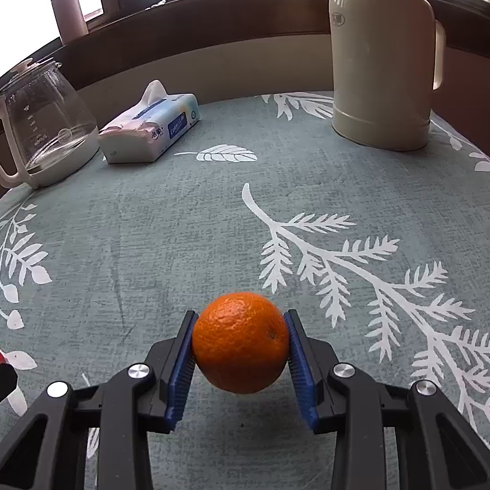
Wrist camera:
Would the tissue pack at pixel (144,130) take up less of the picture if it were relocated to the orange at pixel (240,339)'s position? No.
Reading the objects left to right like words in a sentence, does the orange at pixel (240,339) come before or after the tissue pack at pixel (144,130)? After.
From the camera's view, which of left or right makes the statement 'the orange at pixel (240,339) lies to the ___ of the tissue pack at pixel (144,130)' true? Right.
